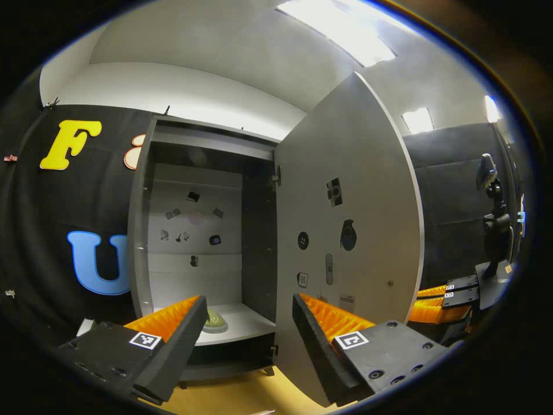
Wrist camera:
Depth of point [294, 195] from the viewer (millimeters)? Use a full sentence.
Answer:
Point [294, 195] lies at roughly 441 millimeters from the camera.
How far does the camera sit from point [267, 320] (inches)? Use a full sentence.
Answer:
The z-distance from the camera to point [267, 320] is 18.6 inches.
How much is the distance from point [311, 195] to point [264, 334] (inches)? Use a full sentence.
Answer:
The estimated distance from point [264, 334] to point [311, 195] is 17.1 inches.
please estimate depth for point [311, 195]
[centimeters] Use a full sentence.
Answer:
Point [311, 195] appears at a camera distance of 38.6 centimeters.
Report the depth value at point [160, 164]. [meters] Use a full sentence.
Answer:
The depth of point [160, 164] is 0.587 meters.
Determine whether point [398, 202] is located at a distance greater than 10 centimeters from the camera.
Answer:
Yep
